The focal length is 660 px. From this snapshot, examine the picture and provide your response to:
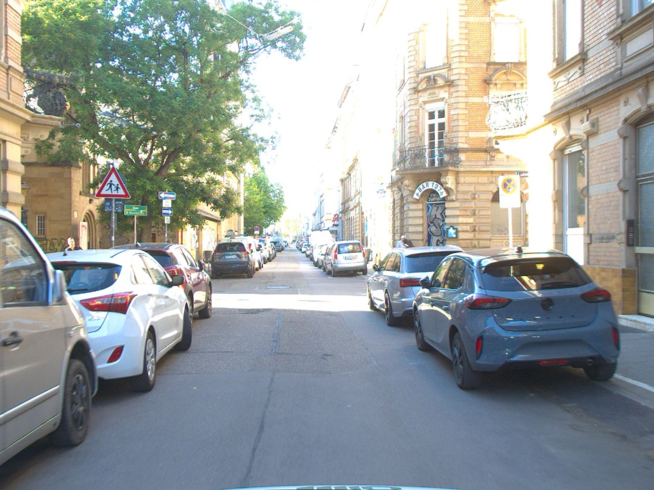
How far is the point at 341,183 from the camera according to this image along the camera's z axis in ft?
240

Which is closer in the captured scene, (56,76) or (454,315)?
(454,315)

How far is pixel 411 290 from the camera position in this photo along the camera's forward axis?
39.3ft

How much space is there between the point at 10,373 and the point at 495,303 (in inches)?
189

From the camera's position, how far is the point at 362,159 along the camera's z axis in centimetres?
5286

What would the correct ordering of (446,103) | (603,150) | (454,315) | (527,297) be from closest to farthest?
1. (527,297)
2. (454,315)
3. (603,150)
4. (446,103)

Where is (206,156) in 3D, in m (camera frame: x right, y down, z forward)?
(-5.63, -3.95, 30.75)

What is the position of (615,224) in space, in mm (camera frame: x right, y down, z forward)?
(5216, -356, 12025)

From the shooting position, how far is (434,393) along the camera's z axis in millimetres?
6934

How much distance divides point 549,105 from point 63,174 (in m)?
25.4

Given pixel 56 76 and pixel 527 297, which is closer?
pixel 527 297

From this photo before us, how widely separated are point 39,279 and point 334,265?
2686 cm

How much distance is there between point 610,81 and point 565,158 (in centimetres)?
251

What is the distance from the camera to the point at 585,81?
13120mm

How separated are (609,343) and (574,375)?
2.91ft

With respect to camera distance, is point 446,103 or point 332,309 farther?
point 446,103

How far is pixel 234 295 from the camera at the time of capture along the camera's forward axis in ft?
62.0

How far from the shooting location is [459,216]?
29.7 metres

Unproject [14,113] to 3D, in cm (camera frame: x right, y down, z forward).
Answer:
(-676, -271, 1412)

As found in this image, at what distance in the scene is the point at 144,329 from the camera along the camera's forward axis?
6.58m

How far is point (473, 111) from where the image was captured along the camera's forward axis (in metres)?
29.7

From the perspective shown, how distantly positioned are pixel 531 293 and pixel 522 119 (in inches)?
412

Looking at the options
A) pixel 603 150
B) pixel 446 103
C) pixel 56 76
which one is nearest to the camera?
pixel 603 150
